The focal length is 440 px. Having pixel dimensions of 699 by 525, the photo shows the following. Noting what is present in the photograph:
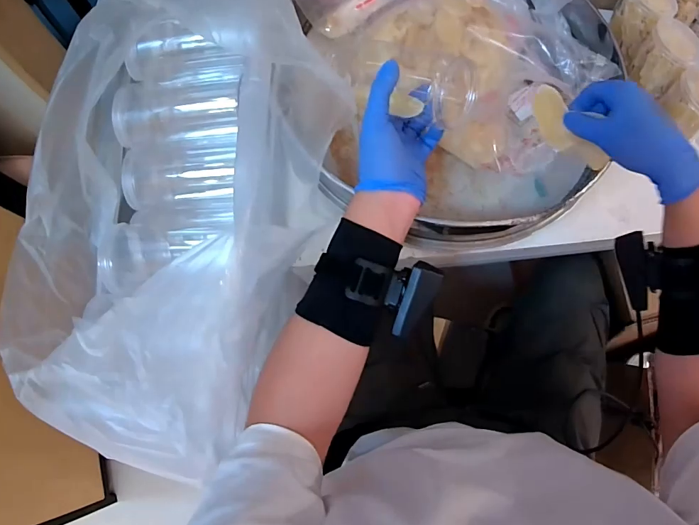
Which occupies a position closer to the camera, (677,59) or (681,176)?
(681,176)

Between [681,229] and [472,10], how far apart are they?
14.33 inches

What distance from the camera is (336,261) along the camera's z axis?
38.9 centimetres

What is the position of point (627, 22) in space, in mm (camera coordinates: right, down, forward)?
(368, -316, 428)

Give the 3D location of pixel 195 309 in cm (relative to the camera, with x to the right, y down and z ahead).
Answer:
(-12.5, 4.0, 33.7)

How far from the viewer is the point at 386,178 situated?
371 millimetres

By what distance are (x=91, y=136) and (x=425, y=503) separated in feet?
1.503

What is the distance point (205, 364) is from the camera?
0.336 meters

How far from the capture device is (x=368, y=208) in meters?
0.374

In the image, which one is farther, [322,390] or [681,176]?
[322,390]

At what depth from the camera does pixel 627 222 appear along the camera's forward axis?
0.471 meters

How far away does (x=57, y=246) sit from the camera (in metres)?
0.403

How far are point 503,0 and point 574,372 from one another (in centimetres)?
53.4

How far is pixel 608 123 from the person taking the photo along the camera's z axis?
323 millimetres

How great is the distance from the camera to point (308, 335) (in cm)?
37.0

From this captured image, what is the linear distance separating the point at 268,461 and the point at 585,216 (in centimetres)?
44.8

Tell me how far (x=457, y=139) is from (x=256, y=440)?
40.3cm

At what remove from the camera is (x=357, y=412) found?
0.557 meters

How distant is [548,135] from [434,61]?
20.0 centimetres

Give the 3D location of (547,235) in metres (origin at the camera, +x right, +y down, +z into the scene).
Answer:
(0.236, -0.029, 0.483)

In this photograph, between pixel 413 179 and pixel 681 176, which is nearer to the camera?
pixel 681 176
